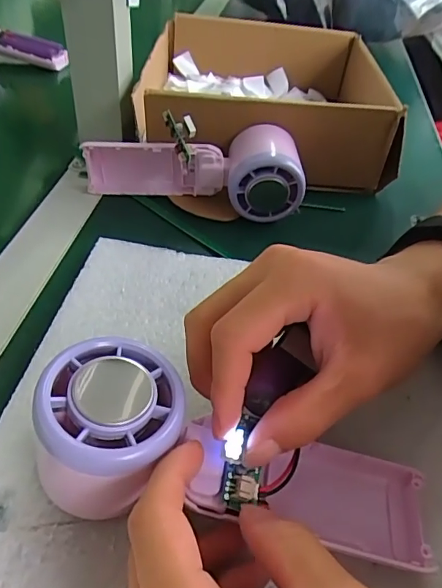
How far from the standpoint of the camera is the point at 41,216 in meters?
0.348

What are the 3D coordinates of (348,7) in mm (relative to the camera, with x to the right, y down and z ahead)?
(173, -391, 643)

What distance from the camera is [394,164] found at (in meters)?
0.393

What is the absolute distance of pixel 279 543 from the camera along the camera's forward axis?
0.494 ft

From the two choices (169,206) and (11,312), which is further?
(169,206)

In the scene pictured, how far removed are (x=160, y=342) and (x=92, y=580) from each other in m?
0.119

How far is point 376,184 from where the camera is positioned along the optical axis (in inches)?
15.91

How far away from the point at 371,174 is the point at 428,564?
0.303 m

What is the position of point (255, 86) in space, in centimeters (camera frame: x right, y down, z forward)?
(3.4, -20.8, 47.4)

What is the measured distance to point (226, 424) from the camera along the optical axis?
0.182 m

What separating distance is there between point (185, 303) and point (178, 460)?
0.129 metres

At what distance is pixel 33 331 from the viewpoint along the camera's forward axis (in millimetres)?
273

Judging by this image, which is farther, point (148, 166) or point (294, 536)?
point (148, 166)

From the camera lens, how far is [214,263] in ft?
1.030

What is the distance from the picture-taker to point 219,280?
0.301 m

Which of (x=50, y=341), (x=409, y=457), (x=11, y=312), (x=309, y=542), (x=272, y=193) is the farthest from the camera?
(x=272, y=193)

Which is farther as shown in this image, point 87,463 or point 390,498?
point 390,498

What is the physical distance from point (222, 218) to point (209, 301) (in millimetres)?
170

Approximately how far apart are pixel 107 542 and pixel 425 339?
0.514ft

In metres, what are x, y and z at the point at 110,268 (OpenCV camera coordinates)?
(-0.071, -0.016, 0.302)

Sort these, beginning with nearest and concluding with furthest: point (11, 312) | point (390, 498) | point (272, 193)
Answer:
1. point (390, 498)
2. point (11, 312)
3. point (272, 193)

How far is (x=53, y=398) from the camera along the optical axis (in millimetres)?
172

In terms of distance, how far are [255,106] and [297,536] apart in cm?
30.3
